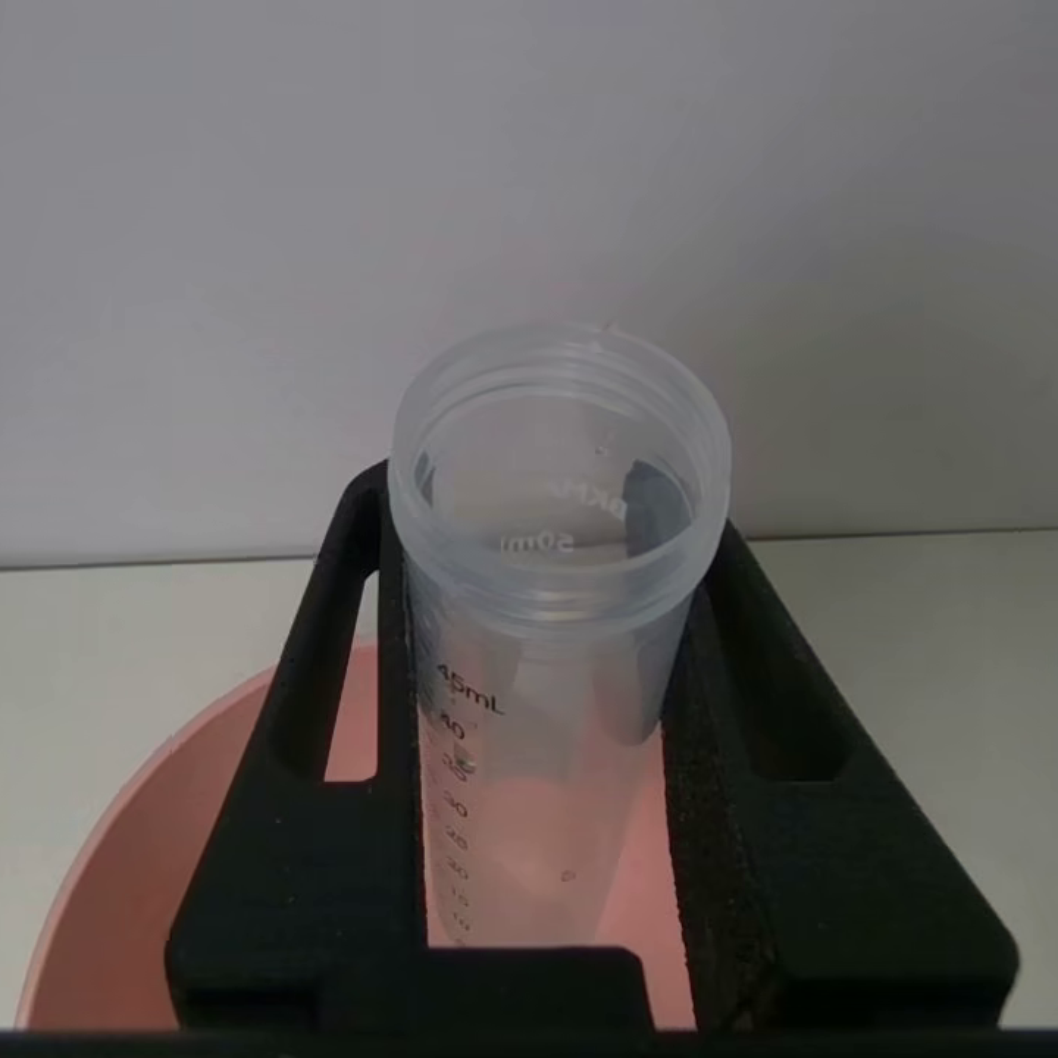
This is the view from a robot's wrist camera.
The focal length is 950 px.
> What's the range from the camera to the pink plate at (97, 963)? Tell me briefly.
About 183 mm.
